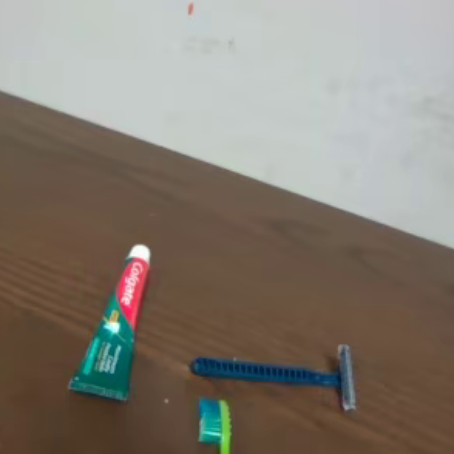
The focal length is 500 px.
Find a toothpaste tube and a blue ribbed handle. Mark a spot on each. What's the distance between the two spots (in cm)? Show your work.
Toothpaste tube: at (99, 379), depth ≈ 29.6 cm
Blue ribbed handle: at (209, 368), depth ≈ 33.1 cm
Difference across the image ≈ 6.4 cm
Depth difference = 33.1 − 29.6 = 3.5 cm
Total distance = √(difference across the image² + depth difference²) = √(6.4² + 3.5²) = 7.3 cm
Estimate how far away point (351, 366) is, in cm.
35.4
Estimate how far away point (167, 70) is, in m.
0.591
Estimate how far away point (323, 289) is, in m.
0.457
